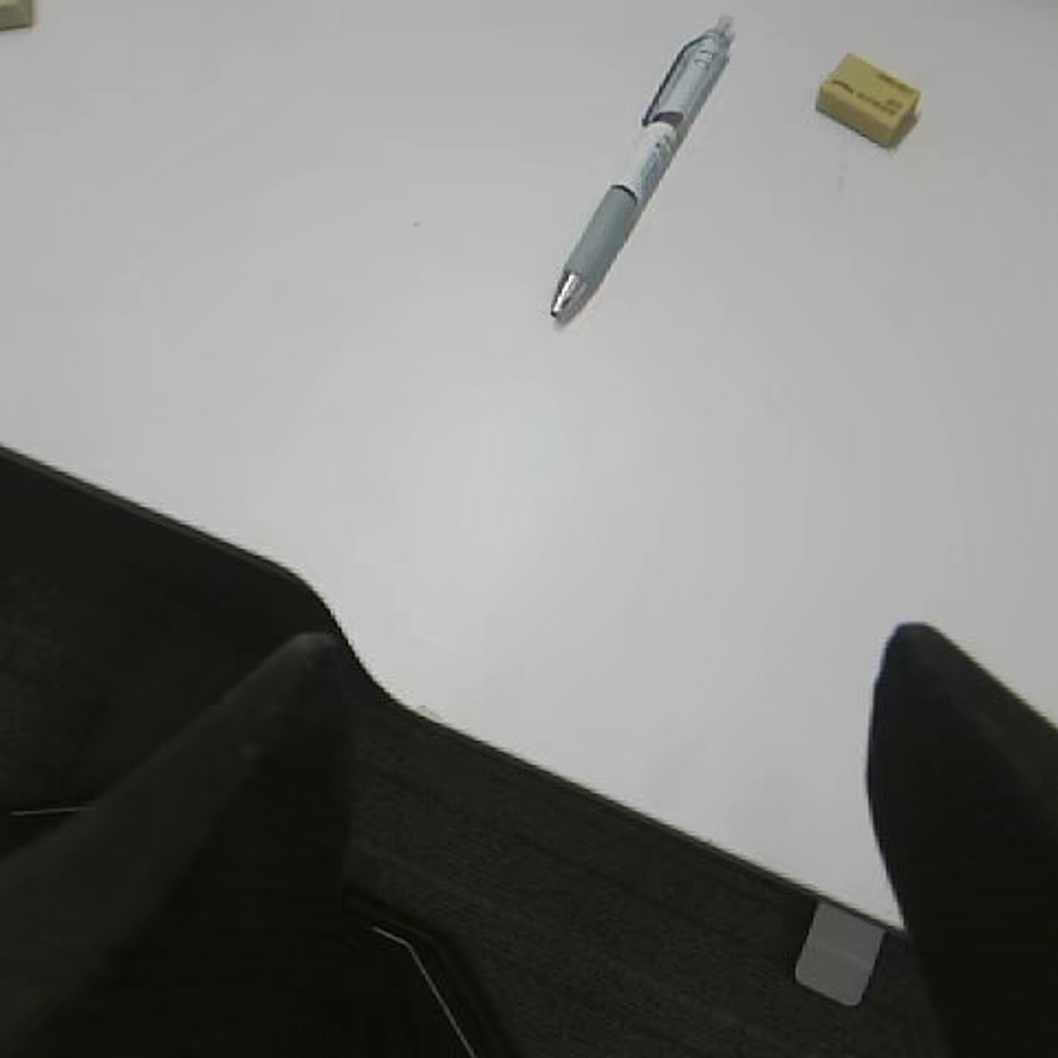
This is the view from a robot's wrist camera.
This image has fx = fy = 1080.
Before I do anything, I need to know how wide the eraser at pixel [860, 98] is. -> About 23mm
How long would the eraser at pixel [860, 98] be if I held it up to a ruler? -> About 33mm
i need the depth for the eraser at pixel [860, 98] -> About 397mm
